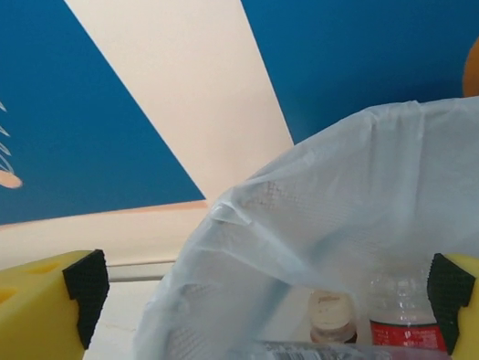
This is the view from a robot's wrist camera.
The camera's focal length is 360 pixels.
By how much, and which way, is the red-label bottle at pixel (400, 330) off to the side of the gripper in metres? 0.101 m right.
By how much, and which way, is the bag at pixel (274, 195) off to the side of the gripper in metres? 0.004 m right.
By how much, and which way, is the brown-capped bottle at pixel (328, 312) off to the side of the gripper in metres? 0.047 m right.
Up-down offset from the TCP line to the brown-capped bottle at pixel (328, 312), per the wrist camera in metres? 0.168 m down.
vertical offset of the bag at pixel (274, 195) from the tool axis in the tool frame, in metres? 0.053 m down.
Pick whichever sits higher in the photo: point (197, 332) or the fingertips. The fingertips.
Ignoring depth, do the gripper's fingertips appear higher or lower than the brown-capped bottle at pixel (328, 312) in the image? Higher.
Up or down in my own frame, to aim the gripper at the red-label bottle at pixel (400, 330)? Down.
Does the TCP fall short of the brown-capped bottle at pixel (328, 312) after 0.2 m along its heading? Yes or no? No.
